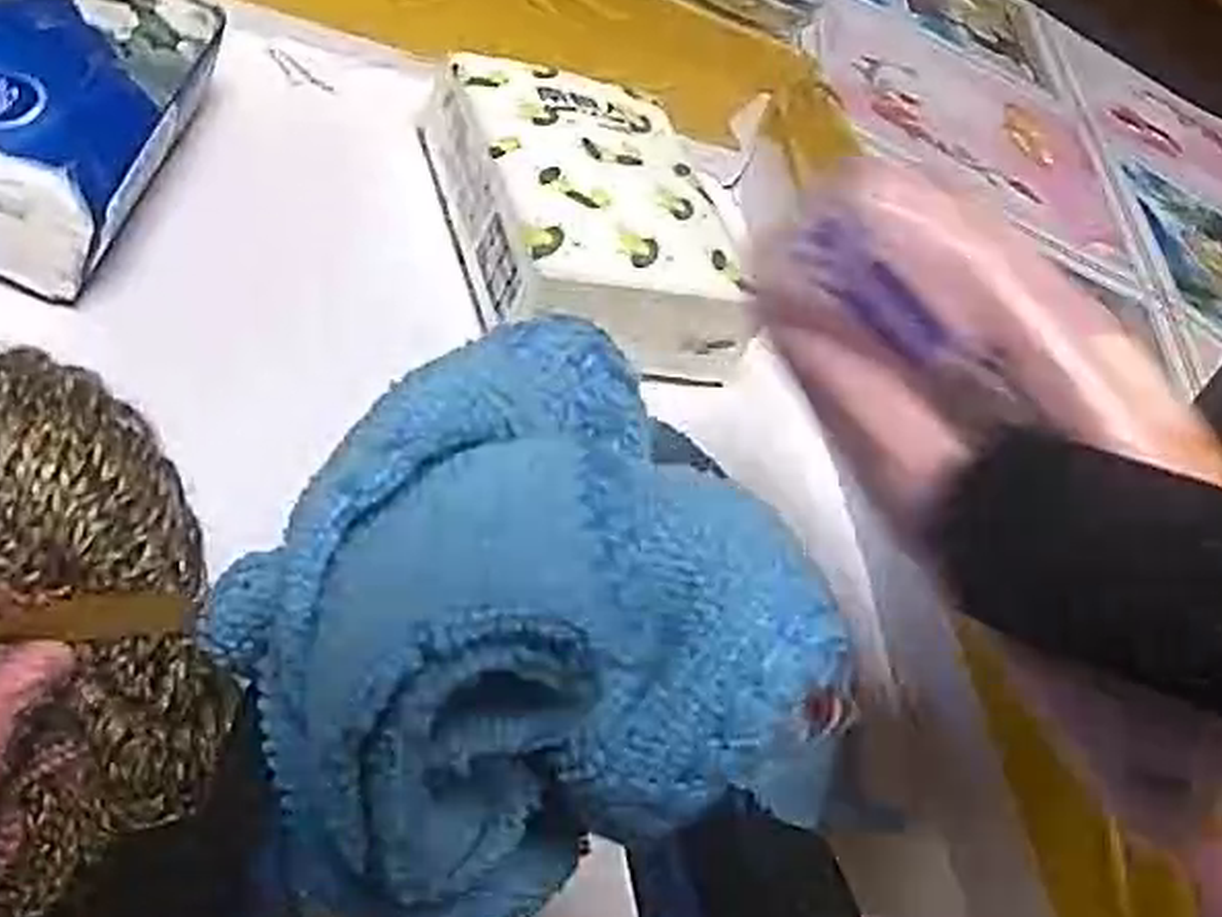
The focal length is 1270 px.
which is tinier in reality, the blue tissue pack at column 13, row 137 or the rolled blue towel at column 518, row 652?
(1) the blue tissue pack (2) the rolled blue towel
(2) the rolled blue towel
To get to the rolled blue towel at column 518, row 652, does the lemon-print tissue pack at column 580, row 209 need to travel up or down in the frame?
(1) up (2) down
(2) down
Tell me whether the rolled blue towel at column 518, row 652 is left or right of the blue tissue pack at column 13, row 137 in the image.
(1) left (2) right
(2) right
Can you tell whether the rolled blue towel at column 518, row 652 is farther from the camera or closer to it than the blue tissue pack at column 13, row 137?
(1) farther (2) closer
(2) closer
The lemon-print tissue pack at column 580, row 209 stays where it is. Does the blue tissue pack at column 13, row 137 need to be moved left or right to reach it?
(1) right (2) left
(1) right
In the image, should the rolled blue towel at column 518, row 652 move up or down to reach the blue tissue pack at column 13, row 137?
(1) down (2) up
(2) up
